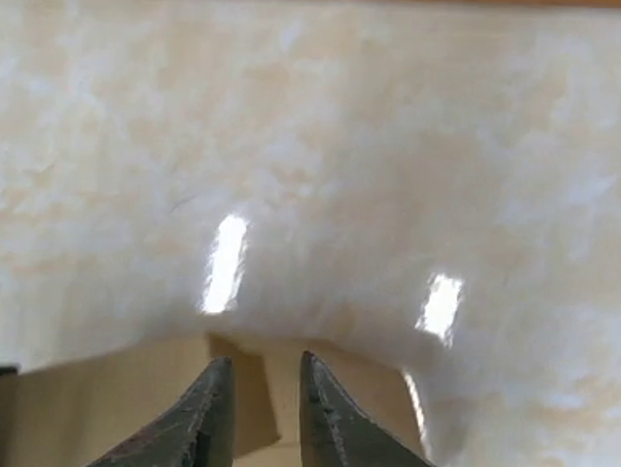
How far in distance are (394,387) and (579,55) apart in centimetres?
16.5

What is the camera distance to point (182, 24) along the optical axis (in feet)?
1.163

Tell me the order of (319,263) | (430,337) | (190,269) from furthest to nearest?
(190,269)
(319,263)
(430,337)

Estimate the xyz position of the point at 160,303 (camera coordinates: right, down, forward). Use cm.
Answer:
(-8.4, 3.9, 34.8)

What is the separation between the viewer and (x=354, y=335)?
12.00 inches

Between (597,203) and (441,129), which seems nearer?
(597,203)

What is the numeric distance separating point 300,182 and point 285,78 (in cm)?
5.4

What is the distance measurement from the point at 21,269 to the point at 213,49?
0.602 ft

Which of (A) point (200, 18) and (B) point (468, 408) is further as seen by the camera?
(A) point (200, 18)

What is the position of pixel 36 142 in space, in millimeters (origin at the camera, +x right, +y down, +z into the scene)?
(-172, -57, 391)

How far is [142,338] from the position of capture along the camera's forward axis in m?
0.352

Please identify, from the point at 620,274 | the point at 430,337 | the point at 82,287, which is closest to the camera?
the point at 620,274

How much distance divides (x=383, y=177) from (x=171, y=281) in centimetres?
13.0

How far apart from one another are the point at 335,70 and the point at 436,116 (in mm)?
57

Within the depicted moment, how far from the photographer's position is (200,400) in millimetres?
109

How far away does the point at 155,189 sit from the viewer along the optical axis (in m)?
0.355

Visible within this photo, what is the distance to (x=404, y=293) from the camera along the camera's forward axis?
0.297 m

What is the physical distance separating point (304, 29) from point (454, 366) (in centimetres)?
18.1

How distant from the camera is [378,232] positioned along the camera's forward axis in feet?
0.997

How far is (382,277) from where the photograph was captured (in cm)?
30.2

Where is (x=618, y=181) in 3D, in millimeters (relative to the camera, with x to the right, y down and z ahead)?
(127, -21, 267)

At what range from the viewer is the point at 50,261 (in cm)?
38.1

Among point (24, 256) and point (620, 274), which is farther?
point (24, 256)
